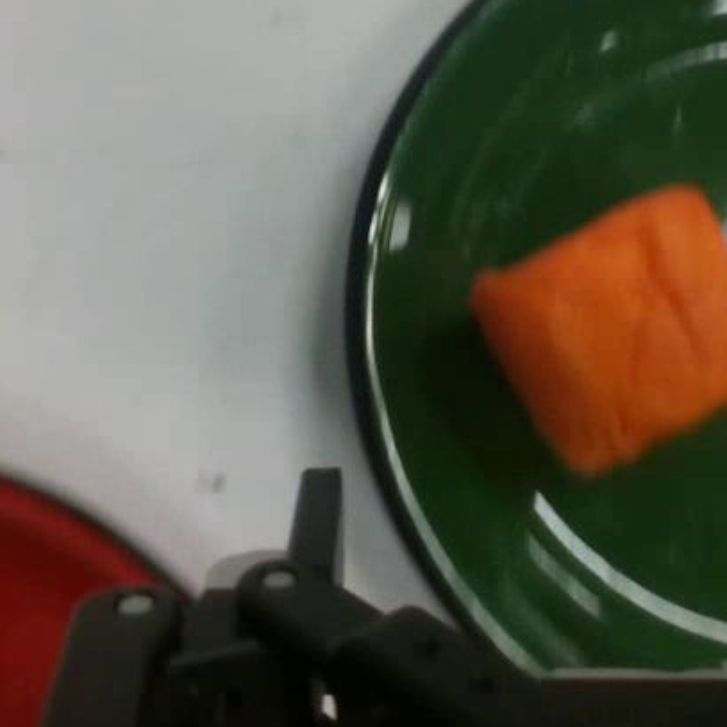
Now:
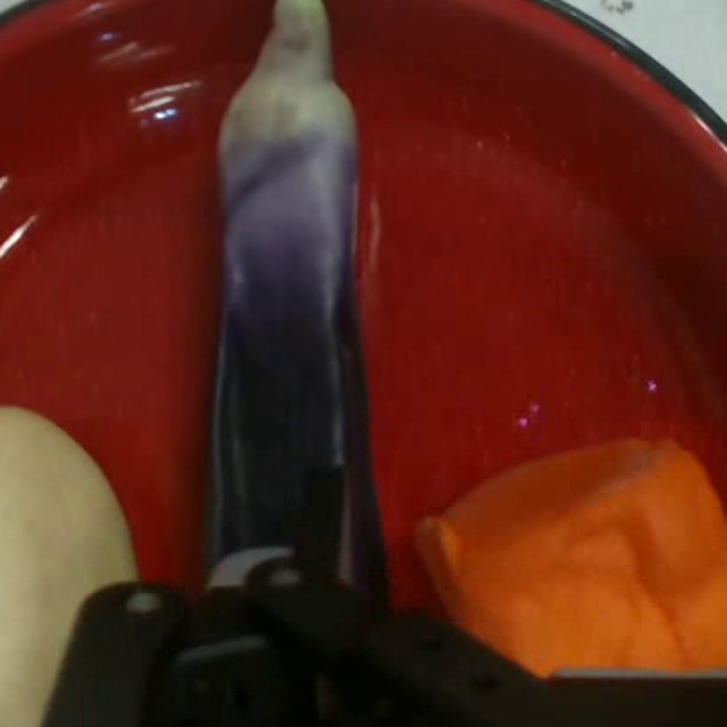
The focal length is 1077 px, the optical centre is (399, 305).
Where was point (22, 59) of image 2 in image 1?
out of view
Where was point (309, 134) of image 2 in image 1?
out of view
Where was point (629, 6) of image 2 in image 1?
[219, 482]
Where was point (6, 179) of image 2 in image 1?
out of view
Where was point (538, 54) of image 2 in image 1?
[94, 572]
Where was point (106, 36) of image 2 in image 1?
out of view
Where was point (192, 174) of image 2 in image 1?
out of view
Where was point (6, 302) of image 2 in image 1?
out of view
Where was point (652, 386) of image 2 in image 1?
out of view
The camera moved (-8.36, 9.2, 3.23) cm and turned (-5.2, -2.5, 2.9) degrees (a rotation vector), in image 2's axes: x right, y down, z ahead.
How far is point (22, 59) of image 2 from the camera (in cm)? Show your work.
In image 1: out of view, so can't triangulate
Depth: about 23.1 cm
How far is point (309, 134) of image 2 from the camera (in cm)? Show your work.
In image 1: out of view, so can't triangulate
Depth: about 22.0 cm
